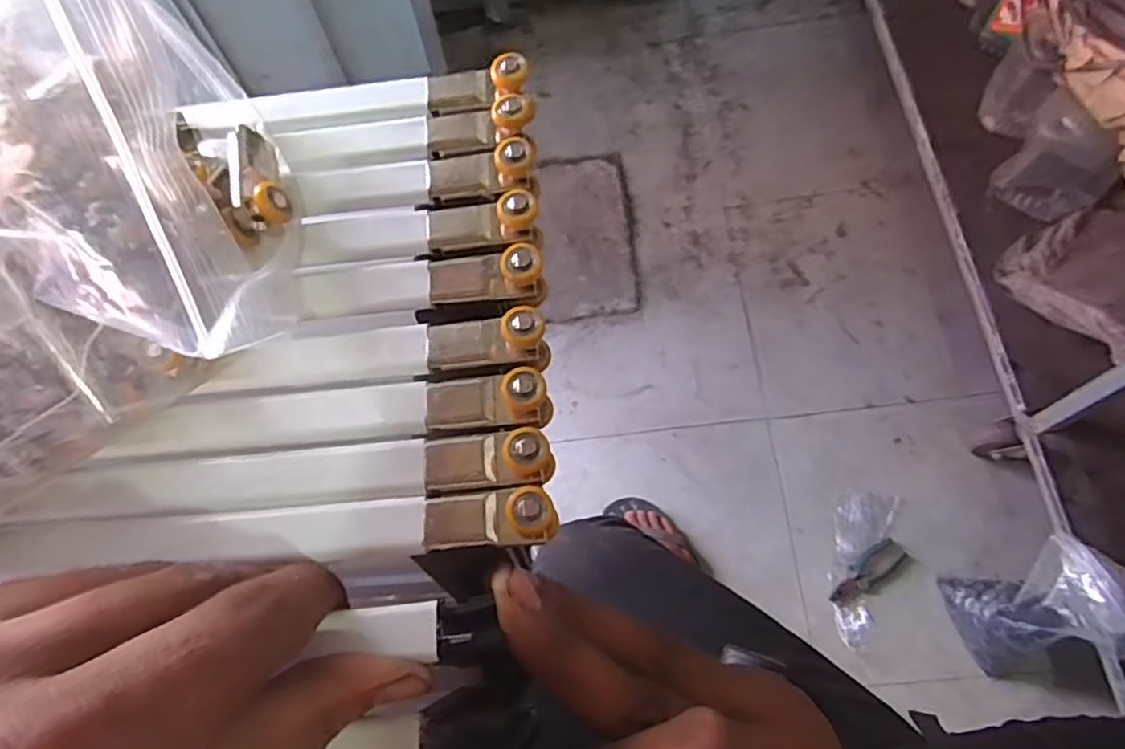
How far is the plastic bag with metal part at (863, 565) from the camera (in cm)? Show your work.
Edges: (866, 492), (857, 650)
Real span ≈ 28.8 cm
Span in the image = √((866 − 857)² + (650 − 492)²) = 158 px
Focal length ≈ 640 px
Distance from the camera = focal length × real span / span in the image = 640 × 28.8 / 158 = 116.7 cm
